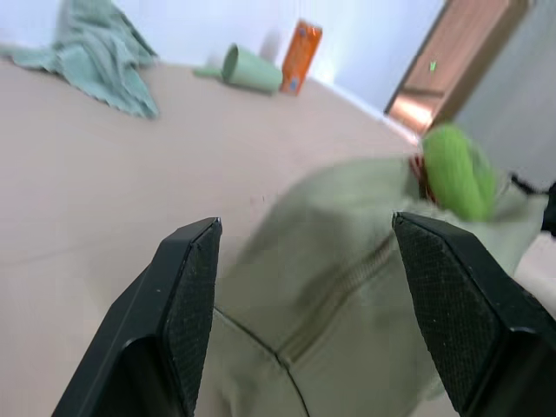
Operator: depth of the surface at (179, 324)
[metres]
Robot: 0.065 metres
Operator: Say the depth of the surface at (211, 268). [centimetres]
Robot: 9.1 centimetres
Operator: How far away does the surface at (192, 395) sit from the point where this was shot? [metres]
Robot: 0.070 metres
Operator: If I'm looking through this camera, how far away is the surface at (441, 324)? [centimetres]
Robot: 7.6 centimetres
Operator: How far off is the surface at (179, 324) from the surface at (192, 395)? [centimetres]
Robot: 1.7 centimetres
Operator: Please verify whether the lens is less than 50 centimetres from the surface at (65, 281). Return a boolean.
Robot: True
